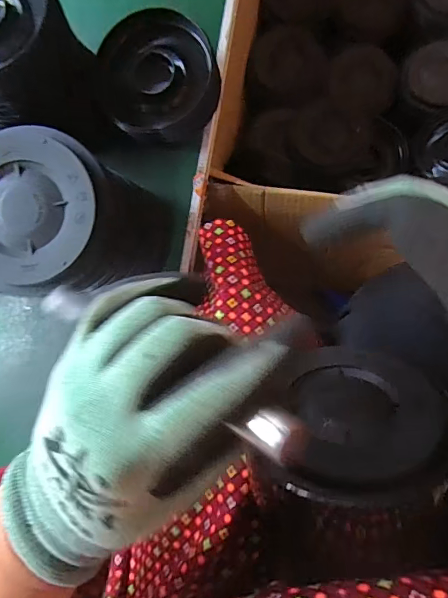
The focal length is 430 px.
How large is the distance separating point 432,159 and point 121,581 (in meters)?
0.70

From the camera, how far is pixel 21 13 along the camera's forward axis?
0.36 metres

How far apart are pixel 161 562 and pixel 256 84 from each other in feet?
2.17

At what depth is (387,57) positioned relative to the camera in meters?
0.71

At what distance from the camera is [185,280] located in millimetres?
203

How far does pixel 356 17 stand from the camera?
0.72 meters

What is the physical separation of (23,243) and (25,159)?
2.37 inches

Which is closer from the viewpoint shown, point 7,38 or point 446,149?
point 7,38

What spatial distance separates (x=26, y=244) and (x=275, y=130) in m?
0.50

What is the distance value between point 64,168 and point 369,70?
59.1 centimetres

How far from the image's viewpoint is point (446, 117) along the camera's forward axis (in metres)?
0.67

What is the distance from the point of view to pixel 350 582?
0.23 meters

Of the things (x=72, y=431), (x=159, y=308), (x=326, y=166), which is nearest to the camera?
(x=72, y=431)

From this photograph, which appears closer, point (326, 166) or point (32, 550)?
point (32, 550)

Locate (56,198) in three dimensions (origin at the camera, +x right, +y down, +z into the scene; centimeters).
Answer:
(-12.2, -7.3, 30.8)

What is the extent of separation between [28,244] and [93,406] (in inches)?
7.52

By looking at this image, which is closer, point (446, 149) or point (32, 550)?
point (32, 550)

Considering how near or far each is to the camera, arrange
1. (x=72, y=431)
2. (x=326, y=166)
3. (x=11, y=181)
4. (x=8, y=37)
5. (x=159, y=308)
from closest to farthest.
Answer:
(x=72, y=431)
(x=159, y=308)
(x=11, y=181)
(x=8, y=37)
(x=326, y=166)

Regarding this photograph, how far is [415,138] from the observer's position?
2.243 feet

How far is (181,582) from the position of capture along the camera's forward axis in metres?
0.32

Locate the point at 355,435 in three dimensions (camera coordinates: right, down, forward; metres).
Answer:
(0.074, 0.077, 0.241)

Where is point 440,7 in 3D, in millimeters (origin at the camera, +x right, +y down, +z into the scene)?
(347, -466, 682)

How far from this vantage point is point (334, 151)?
0.66 meters
